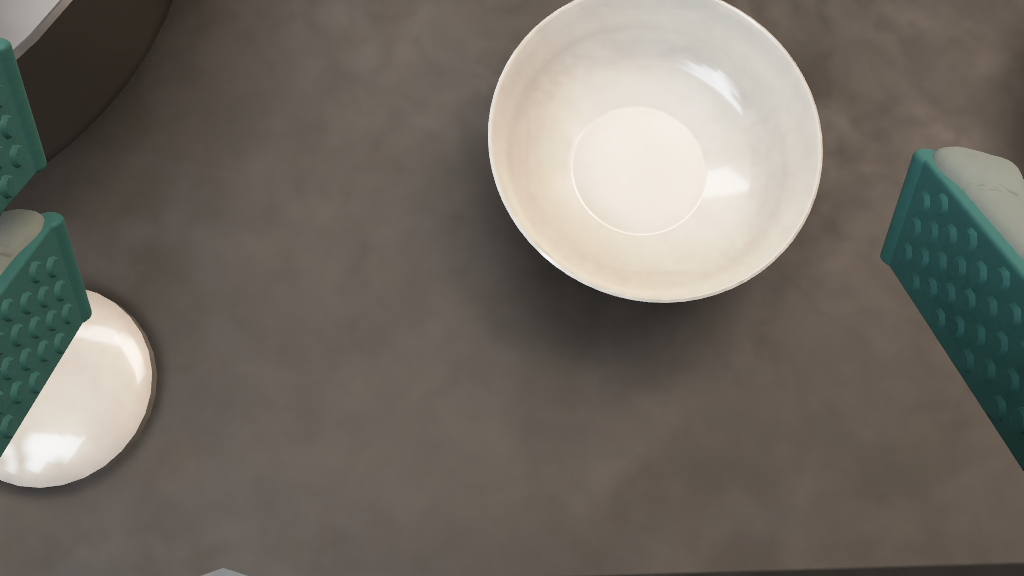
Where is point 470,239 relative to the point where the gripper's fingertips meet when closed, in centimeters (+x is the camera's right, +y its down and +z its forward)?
(-2.0, -1.5, 40.3)

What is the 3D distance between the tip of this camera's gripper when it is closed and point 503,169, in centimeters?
36.8

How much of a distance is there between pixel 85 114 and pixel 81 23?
0.09 meters

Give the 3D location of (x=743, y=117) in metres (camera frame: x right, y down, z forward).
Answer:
(0.136, -0.100, 0.538)

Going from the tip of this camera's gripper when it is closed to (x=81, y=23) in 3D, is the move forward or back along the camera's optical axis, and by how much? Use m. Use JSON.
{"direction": "forward", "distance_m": 0.319}

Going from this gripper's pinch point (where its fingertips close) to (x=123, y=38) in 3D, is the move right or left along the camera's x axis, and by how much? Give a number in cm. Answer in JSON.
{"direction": "left", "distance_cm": 21.3}

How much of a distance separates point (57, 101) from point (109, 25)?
0.05m

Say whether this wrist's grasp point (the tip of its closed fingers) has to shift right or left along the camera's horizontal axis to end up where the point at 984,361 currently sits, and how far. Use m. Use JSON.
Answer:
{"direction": "right", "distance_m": 0.061}

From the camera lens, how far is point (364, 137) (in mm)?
545

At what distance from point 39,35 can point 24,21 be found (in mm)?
161

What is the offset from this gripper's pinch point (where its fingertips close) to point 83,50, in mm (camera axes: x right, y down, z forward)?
(-218, -110, 344)

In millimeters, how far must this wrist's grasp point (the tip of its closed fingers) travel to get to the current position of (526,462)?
393

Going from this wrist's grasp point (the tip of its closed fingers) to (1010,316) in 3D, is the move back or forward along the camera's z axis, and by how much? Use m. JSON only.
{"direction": "back", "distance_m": 0.027}

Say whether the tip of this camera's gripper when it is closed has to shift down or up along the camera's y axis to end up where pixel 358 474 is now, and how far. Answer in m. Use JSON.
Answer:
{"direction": "down", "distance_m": 0.116}

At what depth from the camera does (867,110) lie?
56.2 centimetres

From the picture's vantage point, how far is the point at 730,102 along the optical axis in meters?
0.54

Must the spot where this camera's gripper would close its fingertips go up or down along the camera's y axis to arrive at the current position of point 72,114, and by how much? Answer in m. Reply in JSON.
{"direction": "up", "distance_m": 0.084}

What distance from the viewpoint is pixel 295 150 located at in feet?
1.78

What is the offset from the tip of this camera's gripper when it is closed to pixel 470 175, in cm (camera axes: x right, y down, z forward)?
(-2.0, -5.3, 41.1)

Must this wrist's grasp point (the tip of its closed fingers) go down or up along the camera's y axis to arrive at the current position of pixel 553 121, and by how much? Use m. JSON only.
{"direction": "up", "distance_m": 0.084}
